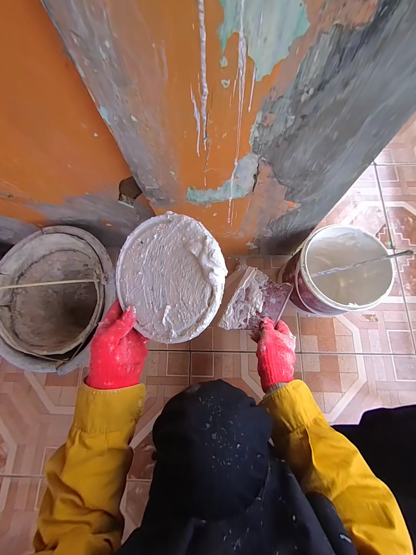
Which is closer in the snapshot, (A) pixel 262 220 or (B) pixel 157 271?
(B) pixel 157 271

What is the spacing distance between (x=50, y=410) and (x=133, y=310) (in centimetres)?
51.9

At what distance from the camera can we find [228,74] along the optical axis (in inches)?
7.59

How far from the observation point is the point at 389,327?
57.9cm

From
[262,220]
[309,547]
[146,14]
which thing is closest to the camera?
[146,14]

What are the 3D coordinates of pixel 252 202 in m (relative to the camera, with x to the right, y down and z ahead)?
(0.080, -0.137, 0.384)

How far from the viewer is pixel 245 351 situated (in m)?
0.579

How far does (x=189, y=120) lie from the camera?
0.233 metres

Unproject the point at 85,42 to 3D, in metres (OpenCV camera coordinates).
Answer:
(-0.100, -0.192, 0.172)

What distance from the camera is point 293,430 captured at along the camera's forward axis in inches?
12.29

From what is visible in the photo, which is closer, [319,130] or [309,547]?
[309,547]

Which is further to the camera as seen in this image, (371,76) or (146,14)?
(371,76)

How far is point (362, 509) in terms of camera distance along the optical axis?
24.9 centimetres

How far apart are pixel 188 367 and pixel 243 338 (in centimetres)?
16.9

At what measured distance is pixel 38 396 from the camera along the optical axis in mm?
567

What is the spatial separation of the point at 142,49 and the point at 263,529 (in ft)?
1.570

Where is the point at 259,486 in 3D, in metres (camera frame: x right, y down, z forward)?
(0.061, 0.250, 0.253)

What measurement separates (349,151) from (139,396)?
0.446 metres

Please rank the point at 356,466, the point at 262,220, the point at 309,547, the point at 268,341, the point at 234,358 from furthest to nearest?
the point at 234,358 > the point at 262,220 > the point at 268,341 > the point at 356,466 > the point at 309,547

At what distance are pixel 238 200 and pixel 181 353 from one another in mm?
423

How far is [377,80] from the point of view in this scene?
199mm

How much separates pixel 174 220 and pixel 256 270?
0.310 m

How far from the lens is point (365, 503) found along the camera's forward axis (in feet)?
0.826
